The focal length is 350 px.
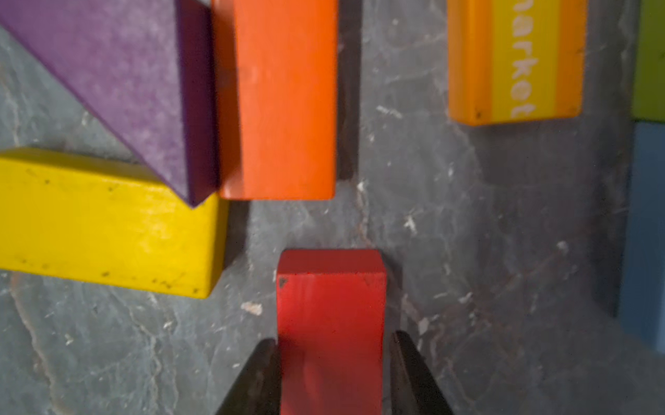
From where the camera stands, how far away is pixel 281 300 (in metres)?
0.094

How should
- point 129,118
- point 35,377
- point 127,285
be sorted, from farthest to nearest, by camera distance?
1. point 35,377
2. point 127,285
3. point 129,118

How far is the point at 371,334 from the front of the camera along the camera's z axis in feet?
0.320

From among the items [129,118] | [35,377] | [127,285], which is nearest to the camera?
[129,118]

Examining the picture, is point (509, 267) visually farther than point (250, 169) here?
Yes

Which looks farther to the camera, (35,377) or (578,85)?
(35,377)

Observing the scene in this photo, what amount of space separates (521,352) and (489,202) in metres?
0.050

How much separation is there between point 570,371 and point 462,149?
80 millimetres

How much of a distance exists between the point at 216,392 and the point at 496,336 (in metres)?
0.092

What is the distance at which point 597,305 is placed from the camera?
11.5cm

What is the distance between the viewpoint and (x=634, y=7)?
3.51 inches

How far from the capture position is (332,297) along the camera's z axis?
0.309 feet

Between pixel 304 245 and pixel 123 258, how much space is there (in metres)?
0.048

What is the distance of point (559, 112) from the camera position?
0.274ft

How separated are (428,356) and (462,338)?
1.2cm

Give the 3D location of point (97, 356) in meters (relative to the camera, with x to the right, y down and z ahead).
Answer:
(-0.075, 0.044, 0.117)

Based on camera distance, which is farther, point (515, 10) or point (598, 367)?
point (598, 367)

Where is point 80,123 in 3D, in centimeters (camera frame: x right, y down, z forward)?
(-7.1, -2.2, 9.6)

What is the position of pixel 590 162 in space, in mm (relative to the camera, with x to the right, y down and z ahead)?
(75, -12, 101)

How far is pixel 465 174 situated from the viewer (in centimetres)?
10.1

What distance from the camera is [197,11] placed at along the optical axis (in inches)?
2.80

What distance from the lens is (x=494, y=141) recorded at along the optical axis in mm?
98

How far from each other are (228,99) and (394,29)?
0.154ft
